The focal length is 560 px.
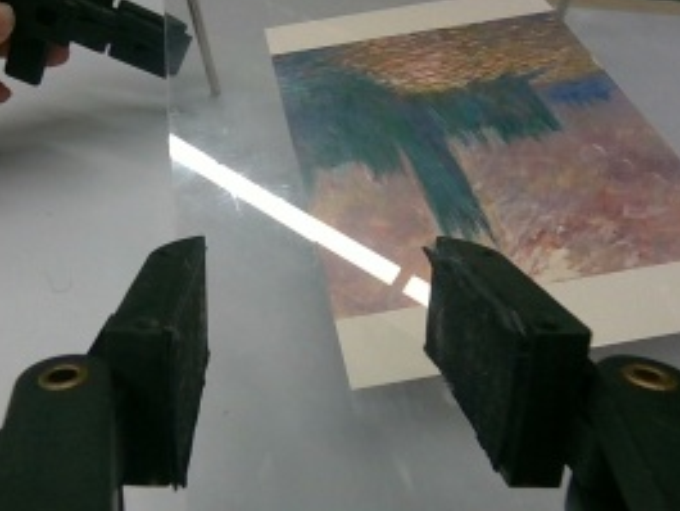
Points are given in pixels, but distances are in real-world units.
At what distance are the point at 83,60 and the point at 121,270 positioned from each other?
239 mm

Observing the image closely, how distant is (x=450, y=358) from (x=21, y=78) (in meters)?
0.258

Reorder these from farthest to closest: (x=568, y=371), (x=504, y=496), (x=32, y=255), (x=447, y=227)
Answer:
(x=32, y=255) → (x=447, y=227) → (x=504, y=496) → (x=568, y=371)

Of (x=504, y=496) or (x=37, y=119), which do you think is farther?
(x=37, y=119)

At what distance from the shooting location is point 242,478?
0.537ft

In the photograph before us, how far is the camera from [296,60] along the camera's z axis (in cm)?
24.1

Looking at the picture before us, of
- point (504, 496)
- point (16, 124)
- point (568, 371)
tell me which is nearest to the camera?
point (568, 371)

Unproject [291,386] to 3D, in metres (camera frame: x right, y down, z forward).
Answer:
(-0.017, 0.044, 0.186)

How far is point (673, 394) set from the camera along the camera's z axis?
0.236 ft

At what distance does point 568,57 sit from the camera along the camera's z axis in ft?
0.786

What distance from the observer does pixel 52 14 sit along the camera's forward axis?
23.4 centimetres

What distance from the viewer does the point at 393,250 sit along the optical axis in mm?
181

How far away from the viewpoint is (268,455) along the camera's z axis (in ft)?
0.555

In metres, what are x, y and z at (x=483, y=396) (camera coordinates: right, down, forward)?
(0.021, 0.021, 0.086)

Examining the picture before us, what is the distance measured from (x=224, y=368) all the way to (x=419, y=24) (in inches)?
6.86

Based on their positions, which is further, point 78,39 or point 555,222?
point 78,39

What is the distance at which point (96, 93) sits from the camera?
0.346 metres

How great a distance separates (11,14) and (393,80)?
0.163 metres

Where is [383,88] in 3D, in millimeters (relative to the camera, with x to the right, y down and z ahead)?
(17, -68, 229)

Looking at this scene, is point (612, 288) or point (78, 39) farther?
point (78, 39)

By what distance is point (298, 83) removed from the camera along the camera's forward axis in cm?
23.2

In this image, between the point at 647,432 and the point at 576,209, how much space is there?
139mm

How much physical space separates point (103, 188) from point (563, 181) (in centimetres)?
20.8
